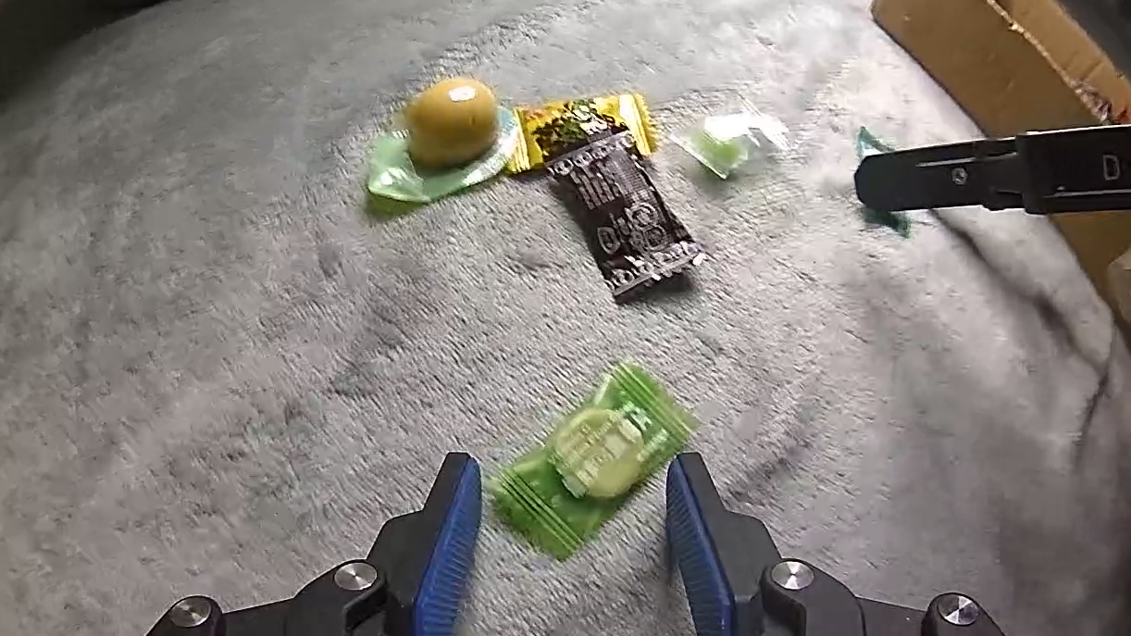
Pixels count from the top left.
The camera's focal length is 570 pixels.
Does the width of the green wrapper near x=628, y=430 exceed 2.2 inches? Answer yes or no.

no

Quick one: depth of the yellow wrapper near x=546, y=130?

6.7 inches

